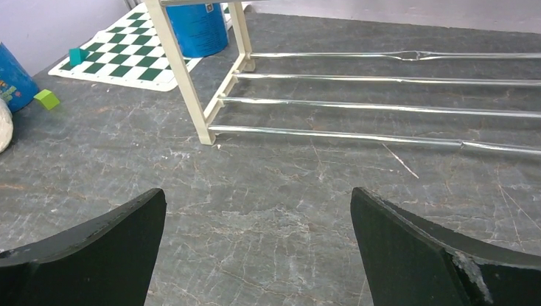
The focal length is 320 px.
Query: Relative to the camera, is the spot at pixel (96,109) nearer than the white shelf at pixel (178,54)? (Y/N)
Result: N
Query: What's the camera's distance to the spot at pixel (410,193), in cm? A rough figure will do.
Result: 33 cm
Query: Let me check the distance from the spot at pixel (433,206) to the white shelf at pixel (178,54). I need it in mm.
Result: 298 mm
